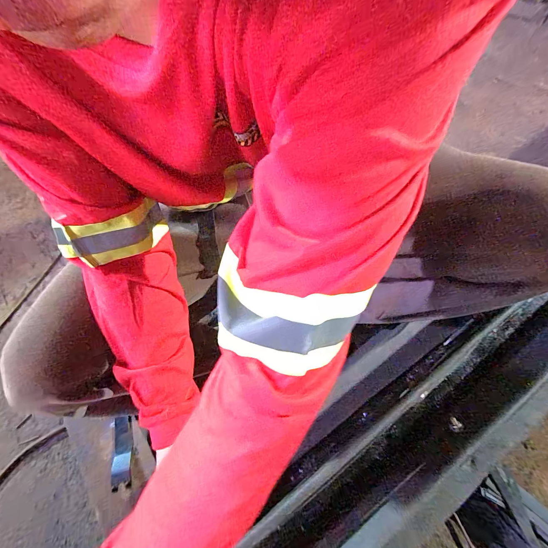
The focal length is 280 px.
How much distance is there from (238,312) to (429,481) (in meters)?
0.347

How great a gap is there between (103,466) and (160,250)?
0.367 metres

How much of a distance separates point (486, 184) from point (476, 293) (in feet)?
0.447

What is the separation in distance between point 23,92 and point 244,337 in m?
0.227

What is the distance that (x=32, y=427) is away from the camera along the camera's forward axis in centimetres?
64.2

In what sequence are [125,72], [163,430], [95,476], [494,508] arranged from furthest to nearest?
1. [494,508]
2. [95,476]
3. [163,430]
4. [125,72]

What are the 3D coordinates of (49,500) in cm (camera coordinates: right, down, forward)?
(-47.6, 47.9, 59.1)

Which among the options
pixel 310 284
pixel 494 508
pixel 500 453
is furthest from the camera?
pixel 494 508

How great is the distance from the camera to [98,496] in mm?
419

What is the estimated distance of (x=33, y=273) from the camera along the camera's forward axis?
79.4 centimetres

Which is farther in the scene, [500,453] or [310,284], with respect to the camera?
[500,453]

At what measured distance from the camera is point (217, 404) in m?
0.166

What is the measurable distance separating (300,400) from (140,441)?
41.7cm

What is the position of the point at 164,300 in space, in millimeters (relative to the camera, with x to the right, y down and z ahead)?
(-133, 32, 338)

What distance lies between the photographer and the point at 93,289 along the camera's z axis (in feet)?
1.088

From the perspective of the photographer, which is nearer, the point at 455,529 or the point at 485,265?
the point at 485,265

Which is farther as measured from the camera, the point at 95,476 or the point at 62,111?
the point at 95,476

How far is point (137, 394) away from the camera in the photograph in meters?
0.330

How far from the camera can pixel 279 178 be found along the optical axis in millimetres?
143

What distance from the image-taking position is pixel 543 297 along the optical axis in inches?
17.76

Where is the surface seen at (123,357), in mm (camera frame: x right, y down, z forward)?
(-177, 98, 330)

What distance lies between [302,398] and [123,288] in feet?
0.816

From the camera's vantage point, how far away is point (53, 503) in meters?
0.590
